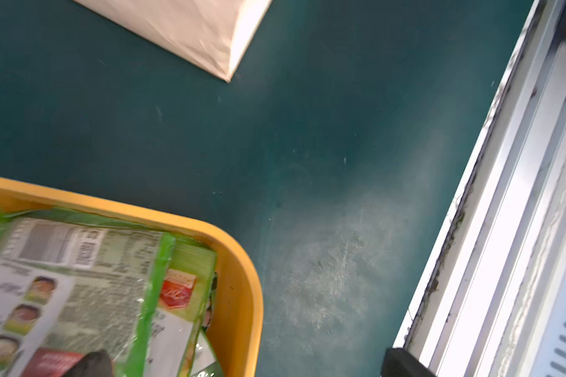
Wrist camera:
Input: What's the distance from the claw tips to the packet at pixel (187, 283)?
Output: 3.5 inches
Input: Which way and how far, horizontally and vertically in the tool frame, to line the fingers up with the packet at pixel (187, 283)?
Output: left: 1.5 inches and down: 1.6 inches
